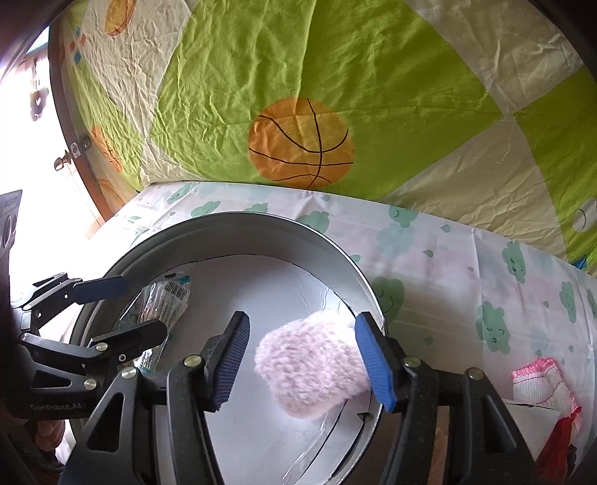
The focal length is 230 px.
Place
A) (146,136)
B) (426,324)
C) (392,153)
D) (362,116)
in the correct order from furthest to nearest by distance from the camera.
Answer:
(146,136)
(392,153)
(362,116)
(426,324)

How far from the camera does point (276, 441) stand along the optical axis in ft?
0.407

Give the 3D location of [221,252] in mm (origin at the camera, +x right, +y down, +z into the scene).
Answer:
(-92, -5, 252)

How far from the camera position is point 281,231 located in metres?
0.208

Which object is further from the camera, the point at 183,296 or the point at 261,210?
the point at 261,210

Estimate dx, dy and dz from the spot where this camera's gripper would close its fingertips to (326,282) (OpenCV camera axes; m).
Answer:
(0.022, -0.012, 0.081)

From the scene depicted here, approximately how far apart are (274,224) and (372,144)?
0.150 metres

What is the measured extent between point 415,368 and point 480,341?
0.153 meters

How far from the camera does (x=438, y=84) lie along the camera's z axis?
145 millimetres

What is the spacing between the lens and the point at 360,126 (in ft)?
0.720

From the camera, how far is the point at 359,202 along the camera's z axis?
30.8cm

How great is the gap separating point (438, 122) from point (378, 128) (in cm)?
6.9

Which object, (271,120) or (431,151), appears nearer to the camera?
(431,151)

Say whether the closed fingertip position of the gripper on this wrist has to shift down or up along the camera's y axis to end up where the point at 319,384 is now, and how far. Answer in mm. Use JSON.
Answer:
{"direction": "down", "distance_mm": 43}

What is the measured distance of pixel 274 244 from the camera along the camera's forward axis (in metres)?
0.228

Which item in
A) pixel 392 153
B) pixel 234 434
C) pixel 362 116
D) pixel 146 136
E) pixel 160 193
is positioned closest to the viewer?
pixel 234 434

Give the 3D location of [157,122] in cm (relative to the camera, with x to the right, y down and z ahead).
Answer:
(-25.5, -23.9, 29.5)

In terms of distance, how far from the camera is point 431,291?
0.202m

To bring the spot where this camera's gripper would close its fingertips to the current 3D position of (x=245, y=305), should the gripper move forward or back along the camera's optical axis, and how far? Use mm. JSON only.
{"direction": "forward", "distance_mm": 82}

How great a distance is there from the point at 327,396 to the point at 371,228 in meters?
0.207

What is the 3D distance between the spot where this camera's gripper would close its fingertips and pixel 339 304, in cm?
7.7

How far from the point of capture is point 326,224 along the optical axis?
0.949 ft

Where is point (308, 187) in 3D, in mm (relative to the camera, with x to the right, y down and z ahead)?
(10, -103, 331)

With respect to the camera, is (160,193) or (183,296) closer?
(183,296)

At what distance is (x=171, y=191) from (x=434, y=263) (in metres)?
0.505

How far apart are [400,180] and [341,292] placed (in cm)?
17.9

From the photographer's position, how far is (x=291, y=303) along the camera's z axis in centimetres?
20.7
